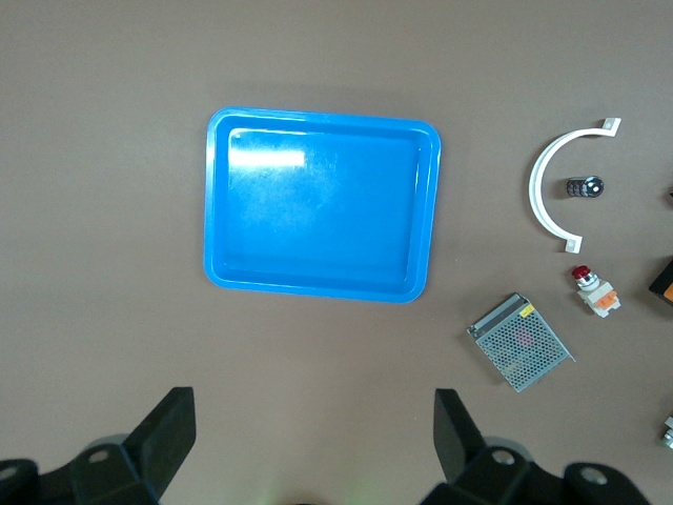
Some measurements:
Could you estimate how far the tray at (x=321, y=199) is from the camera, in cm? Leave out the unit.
61.8
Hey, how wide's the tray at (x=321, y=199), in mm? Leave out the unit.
333
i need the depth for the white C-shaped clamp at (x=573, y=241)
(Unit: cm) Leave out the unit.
60.2
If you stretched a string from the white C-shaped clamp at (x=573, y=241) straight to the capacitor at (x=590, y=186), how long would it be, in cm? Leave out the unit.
8.5
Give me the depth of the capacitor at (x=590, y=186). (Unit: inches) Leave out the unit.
22.1
